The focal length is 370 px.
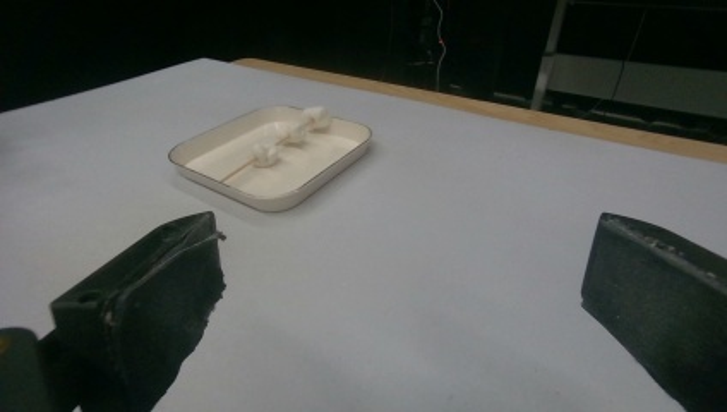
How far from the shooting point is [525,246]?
25.0 centimetres

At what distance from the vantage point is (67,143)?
15.84 inches

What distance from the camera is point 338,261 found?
24.4 cm

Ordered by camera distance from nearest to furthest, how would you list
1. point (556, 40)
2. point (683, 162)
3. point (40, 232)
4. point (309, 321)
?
point (309, 321) → point (40, 232) → point (683, 162) → point (556, 40)

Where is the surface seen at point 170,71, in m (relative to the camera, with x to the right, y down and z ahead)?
(-0.321, -0.224, 0.619)

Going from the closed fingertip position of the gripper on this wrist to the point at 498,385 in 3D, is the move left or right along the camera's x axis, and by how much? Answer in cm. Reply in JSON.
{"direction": "right", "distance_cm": 5.5}

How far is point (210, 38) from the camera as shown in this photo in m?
1.215

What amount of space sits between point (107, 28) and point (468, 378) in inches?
48.07

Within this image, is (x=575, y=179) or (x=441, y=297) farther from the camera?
(x=575, y=179)

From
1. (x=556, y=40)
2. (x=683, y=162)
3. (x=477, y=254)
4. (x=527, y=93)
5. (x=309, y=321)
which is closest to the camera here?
(x=309, y=321)

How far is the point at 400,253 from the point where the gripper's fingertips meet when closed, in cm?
14.0

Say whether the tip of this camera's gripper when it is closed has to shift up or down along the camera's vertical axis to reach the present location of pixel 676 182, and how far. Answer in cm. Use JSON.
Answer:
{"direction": "up", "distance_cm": 2.5}

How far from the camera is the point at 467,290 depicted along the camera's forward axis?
8.70 inches

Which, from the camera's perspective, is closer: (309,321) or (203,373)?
(203,373)

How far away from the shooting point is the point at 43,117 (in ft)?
1.519

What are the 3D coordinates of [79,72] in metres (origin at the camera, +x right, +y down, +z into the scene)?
(-0.736, -0.345, 0.962)

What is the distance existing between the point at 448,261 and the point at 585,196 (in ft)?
0.458

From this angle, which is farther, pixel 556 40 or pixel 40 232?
pixel 556 40

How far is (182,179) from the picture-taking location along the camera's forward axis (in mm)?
334

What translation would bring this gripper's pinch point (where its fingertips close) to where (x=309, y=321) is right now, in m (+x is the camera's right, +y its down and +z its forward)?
(-0.038, 0.058, 0.094)

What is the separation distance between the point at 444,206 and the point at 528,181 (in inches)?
3.31

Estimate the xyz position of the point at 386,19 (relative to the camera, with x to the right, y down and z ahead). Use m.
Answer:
(0.100, -0.785, 1.570)

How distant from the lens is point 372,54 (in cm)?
165.9

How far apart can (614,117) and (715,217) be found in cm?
177.1

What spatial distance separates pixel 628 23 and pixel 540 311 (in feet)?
5.499

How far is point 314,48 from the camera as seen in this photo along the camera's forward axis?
1534 millimetres

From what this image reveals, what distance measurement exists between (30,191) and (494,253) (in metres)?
0.388
